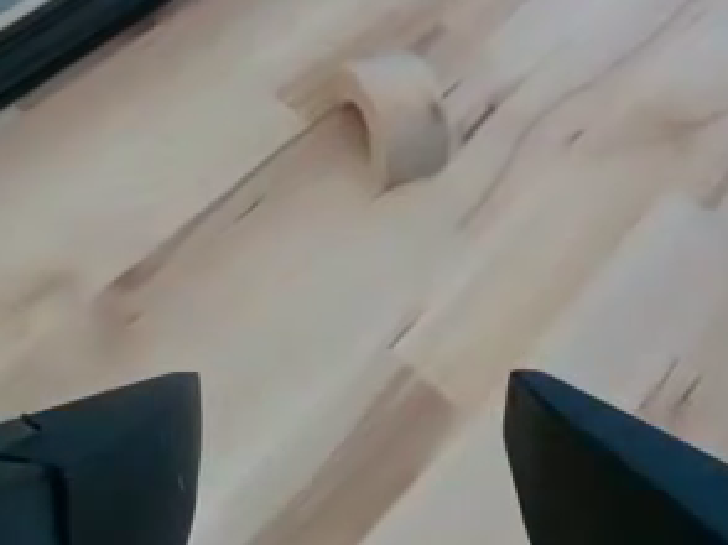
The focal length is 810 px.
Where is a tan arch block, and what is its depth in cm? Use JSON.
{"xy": [397, 112], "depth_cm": 33.1}
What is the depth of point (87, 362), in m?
0.297
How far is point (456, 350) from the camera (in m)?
0.309
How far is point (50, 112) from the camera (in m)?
0.350
